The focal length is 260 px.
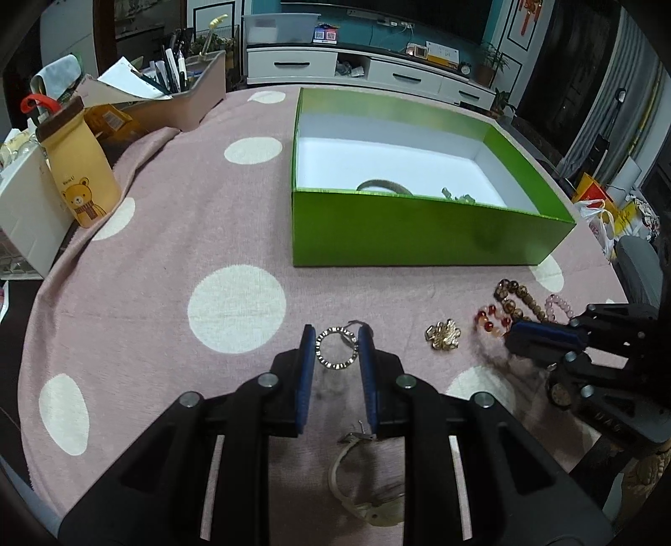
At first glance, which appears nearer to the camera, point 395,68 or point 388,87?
point 395,68

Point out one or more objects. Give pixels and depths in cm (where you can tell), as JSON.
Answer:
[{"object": "band", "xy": [386, 185]}, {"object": "pen organiser", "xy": [185, 97], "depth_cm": 26.0}, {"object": "yellow bear bottle", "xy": [86, 181]}, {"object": "white box", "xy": [25, 210]}, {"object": "green box", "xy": [420, 231], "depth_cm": 16.9}, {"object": "sparkly ring", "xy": [336, 349]}]

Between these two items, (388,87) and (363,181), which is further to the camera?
(388,87)

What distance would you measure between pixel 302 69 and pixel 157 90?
154.8cm

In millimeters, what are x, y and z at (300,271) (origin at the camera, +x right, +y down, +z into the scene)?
(-26, 4, 192)

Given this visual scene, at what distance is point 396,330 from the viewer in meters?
0.174

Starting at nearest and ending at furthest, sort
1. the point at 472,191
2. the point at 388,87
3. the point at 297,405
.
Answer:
the point at 297,405, the point at 472,191, the point at 388,87

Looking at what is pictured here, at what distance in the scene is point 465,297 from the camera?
196 millimetres

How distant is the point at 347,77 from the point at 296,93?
1.451 m

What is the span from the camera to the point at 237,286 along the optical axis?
178mm

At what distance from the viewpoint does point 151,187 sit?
228 mm

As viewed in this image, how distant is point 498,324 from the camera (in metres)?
0.185

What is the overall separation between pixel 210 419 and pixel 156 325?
12.6 cm

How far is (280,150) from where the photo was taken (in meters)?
0.286

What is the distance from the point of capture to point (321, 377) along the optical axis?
150 mm

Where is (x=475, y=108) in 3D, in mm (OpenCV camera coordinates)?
(1275, -1437, 1769)

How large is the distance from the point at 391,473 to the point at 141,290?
22.0cm

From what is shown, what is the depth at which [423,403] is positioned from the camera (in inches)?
2.64
